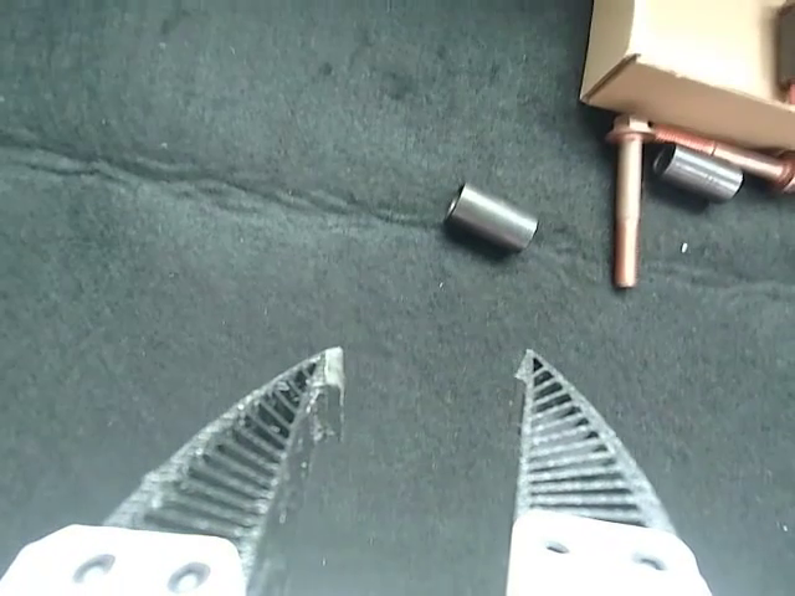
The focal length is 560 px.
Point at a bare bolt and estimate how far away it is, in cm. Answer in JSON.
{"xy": [627, 194], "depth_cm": 24.0}
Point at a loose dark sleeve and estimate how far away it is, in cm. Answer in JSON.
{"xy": [491, 216], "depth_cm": 22.1}
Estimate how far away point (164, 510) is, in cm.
7.6
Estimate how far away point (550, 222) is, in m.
0.240
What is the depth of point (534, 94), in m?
0.246
